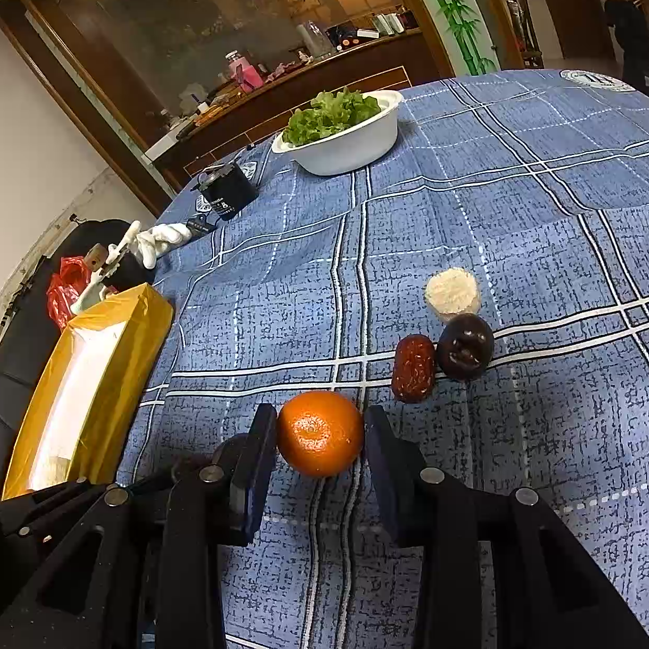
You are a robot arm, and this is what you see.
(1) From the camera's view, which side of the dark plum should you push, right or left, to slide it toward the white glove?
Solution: Right.
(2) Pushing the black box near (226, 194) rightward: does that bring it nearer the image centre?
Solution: Yes.
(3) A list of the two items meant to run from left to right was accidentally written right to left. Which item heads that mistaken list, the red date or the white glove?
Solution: The red date.
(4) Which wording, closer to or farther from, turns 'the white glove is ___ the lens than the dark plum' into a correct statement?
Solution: Farther from.
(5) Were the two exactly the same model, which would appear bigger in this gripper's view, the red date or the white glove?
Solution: The red date.
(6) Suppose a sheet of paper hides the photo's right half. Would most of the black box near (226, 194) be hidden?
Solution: No.
